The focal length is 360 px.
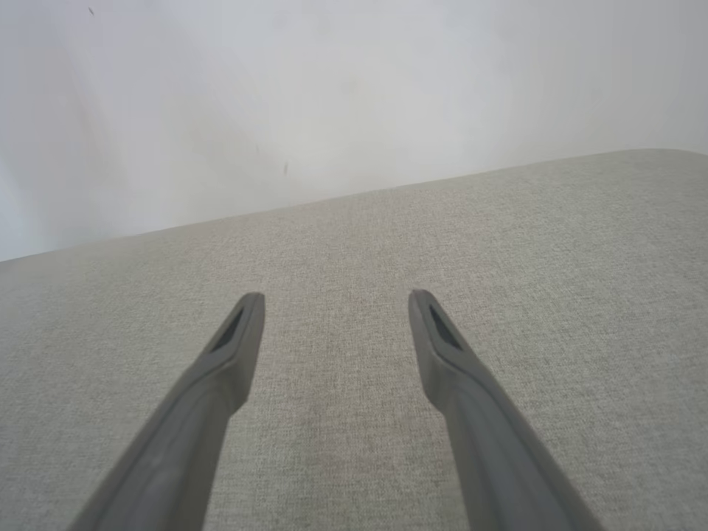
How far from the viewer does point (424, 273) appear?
0.802 ft

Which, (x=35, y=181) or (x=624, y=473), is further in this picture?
(x=35, y=181)

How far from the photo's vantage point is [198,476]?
0.210 ft

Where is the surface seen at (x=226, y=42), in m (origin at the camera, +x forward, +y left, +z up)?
(0.458, 0.165, 0.290)

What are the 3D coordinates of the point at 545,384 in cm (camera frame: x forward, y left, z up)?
(16.6, -8.8, -5.5)

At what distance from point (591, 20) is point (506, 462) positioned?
580 mm

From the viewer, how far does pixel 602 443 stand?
0.467 feet

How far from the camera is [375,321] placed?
0.706ft

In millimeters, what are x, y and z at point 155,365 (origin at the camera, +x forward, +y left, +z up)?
(215, 120, -61)

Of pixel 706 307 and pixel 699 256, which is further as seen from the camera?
pixel 699 256

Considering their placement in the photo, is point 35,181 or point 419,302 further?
point 35,181

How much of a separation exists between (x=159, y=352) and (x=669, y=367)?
27.4cm

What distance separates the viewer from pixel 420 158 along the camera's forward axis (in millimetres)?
540

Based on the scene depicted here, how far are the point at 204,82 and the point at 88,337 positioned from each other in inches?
15.05

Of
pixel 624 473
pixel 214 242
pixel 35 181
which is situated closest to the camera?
pixel 624 473

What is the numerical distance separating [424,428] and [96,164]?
62.3cm

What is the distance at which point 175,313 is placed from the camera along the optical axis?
25.3 centimetres

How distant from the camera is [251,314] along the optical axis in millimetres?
97

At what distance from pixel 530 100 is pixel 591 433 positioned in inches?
18.91

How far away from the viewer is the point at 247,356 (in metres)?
0.089

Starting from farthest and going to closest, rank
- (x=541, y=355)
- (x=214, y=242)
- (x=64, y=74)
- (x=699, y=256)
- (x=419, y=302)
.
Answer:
(x=64, y=74)
(x=214, y=242)
(x=699, y=256)
(x=541, y=355)
(x=419, y=302)

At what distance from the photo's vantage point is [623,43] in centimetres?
45.5

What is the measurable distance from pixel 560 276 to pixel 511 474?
194 millimetres
